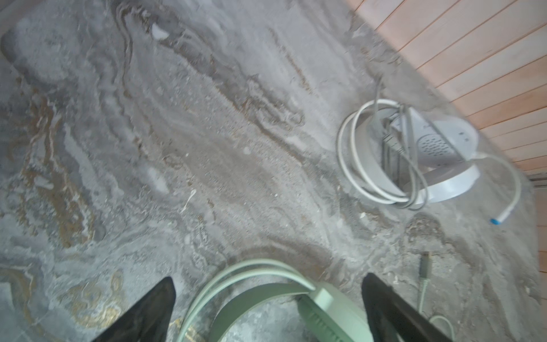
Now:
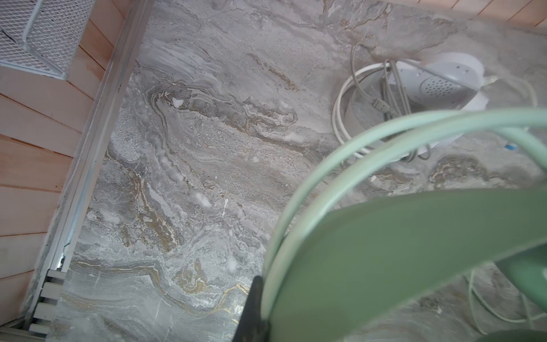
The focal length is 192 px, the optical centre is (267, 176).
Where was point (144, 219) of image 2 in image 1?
[37, 181]
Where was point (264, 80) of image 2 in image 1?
[279, 64]
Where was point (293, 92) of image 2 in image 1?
[306, 93]
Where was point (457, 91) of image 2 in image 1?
[449, 155]
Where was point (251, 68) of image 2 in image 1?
[268, 44]
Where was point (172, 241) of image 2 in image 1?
[81, 231]
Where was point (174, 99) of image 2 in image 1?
[155, 27]
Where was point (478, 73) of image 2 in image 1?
[474, 145]
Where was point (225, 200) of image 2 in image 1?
[192, 191]
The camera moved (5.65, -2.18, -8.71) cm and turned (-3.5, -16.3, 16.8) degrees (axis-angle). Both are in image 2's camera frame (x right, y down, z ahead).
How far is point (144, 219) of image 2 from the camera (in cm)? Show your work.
Same point in image 1: (37, 181)
Lens distortion: small
Corrected for the turn = (37, 181) rotated by (3.5, 16.3, -16.8) degrees = (145, 214)
Parallax in y = 214 - 219 = -5 px, too small to triangulate
Depth by eye ≈ 32.4 cm
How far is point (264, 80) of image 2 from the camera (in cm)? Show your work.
Same point in image 1: (279, 64)
Lens distortion: small, but non-square pixels can throw off triangulation
Depth by eye ≈ 37.4 cm
